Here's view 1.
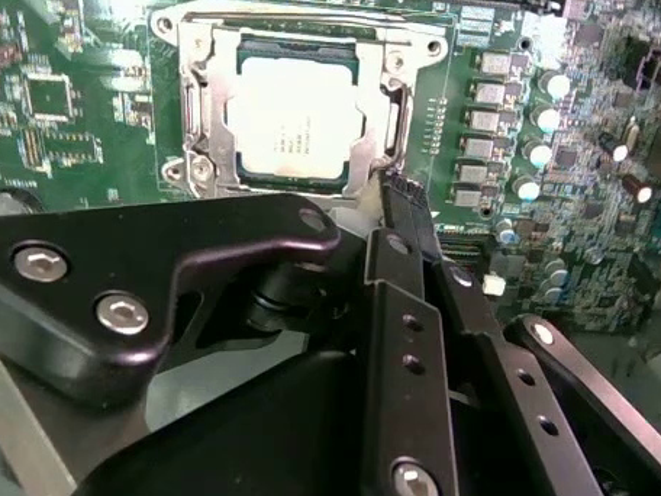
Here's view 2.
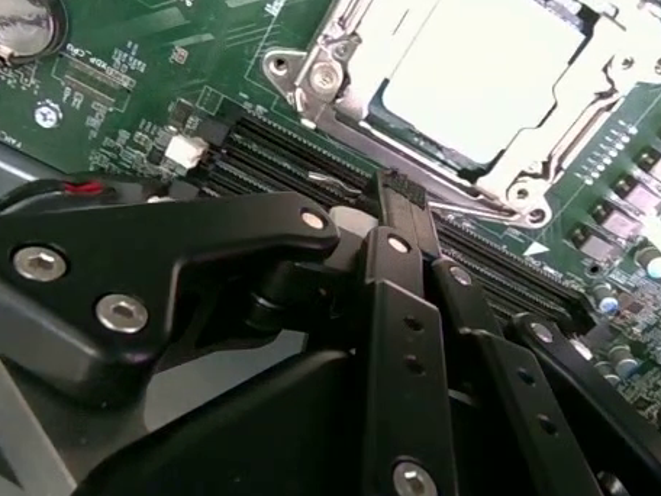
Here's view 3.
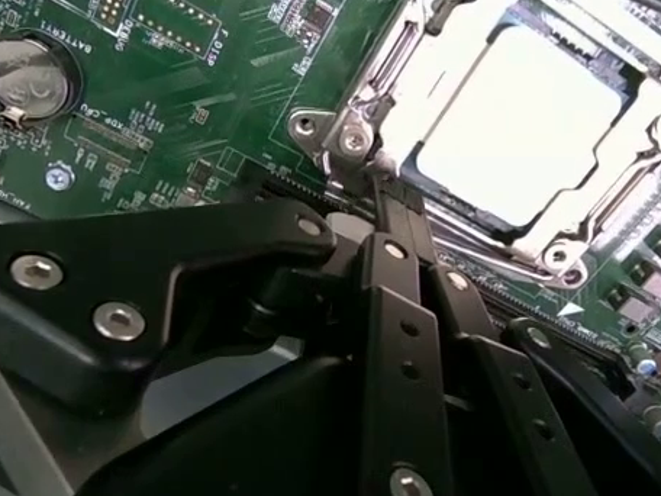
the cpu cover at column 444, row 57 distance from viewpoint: 138 mm
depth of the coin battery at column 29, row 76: 141 mm
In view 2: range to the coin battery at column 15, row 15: 150 mm
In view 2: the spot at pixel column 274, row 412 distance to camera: 77 mm
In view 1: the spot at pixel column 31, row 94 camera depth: 214 mm
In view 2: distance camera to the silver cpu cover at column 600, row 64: 155 mm
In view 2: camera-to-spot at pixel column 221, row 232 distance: 99 mm
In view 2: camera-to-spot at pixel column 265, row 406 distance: 77 mm
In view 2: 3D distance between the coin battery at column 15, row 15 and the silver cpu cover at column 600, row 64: 158 mm
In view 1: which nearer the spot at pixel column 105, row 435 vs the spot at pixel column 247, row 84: The spot at pixel column 105, row 435
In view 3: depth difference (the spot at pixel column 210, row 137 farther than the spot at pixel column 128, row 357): 86 mm
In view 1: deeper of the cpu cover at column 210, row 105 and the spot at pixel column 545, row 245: The spot at pixel column 545, row 245
